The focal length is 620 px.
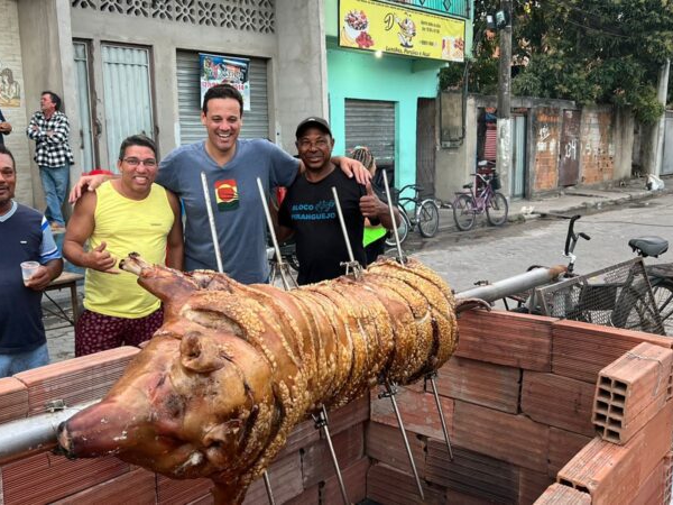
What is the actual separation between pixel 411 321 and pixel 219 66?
8.81m

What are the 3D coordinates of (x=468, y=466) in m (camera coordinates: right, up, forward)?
(0.62, -1.01, 2.97)

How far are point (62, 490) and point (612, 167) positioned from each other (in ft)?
79.8

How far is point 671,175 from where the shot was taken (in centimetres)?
2719

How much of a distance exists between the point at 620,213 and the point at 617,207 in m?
1.93

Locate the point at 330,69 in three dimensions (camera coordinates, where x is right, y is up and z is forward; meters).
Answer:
(-0.13, 3.59, 12.17)

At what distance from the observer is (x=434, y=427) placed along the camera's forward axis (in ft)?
10.2

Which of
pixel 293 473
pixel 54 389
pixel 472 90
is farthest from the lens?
pixel 472 90

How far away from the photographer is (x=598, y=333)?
102 inches

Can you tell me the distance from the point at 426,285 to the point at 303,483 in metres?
1.28

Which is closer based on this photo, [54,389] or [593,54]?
[54,389]

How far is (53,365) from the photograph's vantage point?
1966 millimetres

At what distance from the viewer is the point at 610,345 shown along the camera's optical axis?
2.54 metres

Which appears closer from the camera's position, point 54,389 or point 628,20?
point 54,389

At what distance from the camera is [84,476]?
6.69ft

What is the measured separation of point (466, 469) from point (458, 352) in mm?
558

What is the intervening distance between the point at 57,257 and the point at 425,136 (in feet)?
47.0

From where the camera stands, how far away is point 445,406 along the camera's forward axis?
10.0 feet

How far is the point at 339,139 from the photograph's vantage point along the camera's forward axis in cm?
1239

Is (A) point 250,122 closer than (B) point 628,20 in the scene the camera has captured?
Yes

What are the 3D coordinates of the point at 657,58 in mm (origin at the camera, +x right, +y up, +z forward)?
(10228, 6176, 20516)

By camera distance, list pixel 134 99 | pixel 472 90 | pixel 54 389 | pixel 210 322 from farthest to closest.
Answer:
pixel 472 90
pixel 134 99
pixel 54 389
pixel 210 322

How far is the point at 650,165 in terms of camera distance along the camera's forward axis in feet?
79.4
